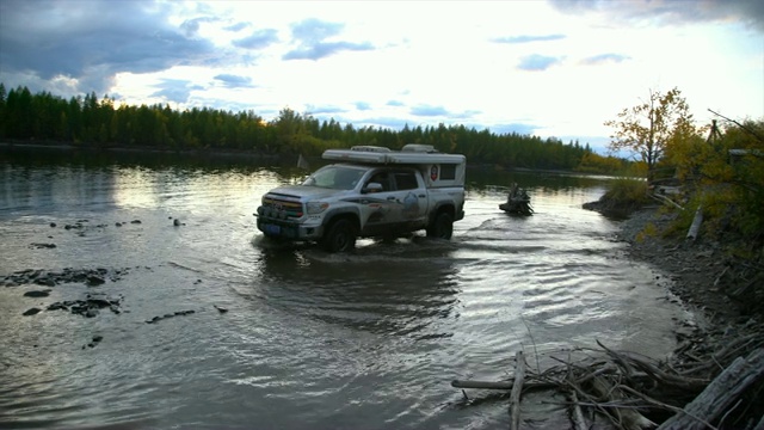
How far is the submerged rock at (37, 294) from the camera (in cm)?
818.8
